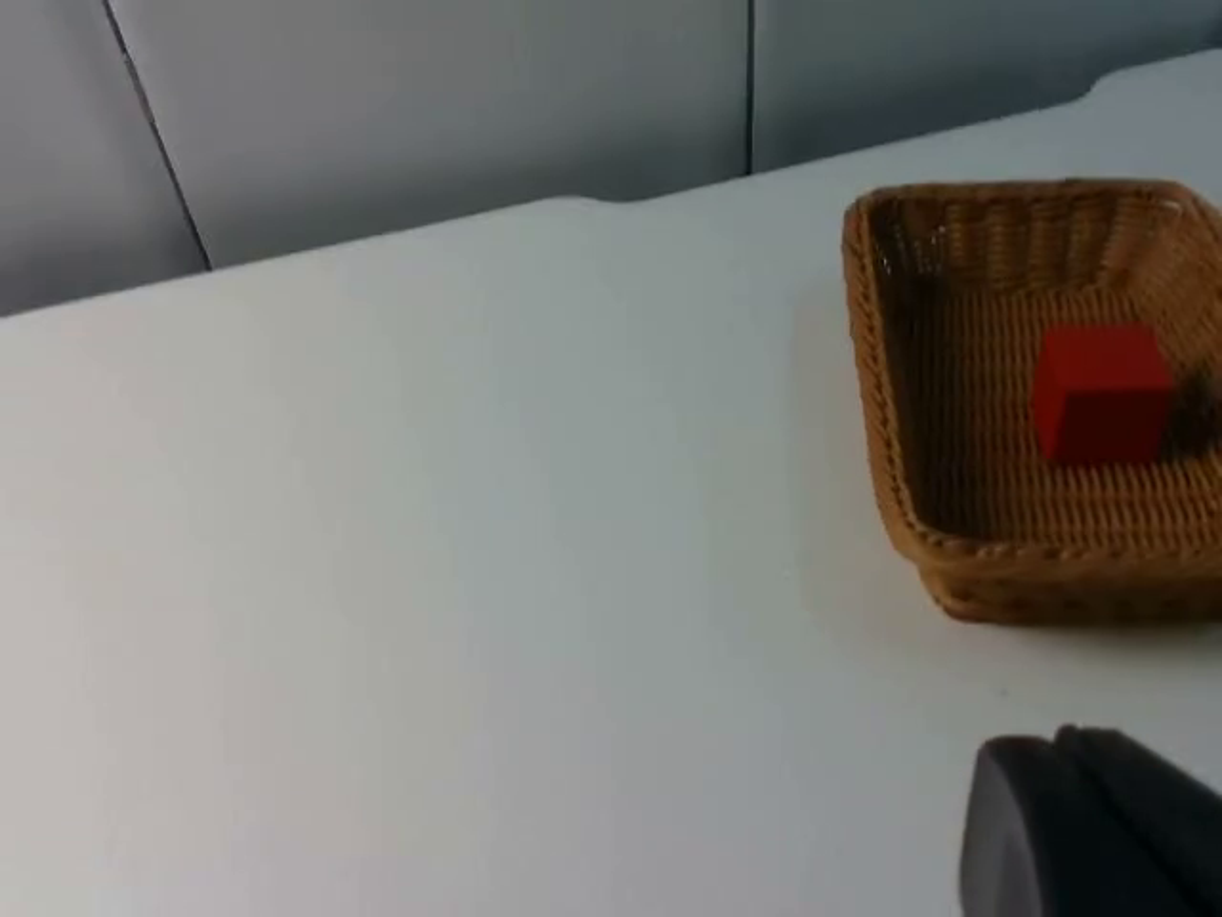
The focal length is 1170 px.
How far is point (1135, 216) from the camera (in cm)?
65.7
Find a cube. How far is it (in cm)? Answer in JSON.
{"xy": [1104, 394], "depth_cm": 54.7}
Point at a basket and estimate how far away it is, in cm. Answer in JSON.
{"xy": [875, 390], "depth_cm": 56.1}
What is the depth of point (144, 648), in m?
0.56
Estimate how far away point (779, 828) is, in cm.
46.5
